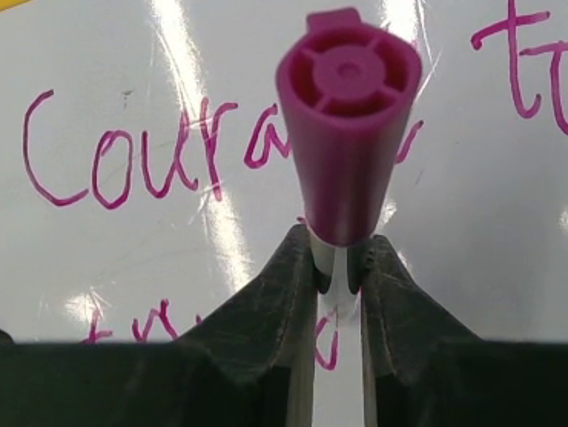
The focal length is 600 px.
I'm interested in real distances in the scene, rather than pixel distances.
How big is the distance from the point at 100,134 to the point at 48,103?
1.01 inches

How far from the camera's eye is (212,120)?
0.214 metres

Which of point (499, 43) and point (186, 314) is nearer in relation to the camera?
point (499, 43)

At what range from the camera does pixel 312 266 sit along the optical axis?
11.8 centimetres

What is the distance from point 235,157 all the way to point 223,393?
172 millimetres

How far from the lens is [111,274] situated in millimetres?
244

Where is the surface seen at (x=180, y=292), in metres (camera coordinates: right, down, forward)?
(-0.038, 0.029, 0.233)

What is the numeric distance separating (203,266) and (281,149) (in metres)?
0.054

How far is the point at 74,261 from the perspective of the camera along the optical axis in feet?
0.821

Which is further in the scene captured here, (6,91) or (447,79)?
(6,91)

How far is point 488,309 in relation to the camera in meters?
0.189

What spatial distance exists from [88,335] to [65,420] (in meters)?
0.234

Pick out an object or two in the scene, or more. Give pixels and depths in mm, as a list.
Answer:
- purple marker (346, 139): 59 mm

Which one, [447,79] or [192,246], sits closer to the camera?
[447,79]

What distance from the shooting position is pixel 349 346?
21.0 cm

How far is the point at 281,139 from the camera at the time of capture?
0.673ft

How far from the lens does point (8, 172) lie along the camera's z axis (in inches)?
9.99

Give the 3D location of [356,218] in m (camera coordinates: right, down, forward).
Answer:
(0.010, 0.001, 0.084)
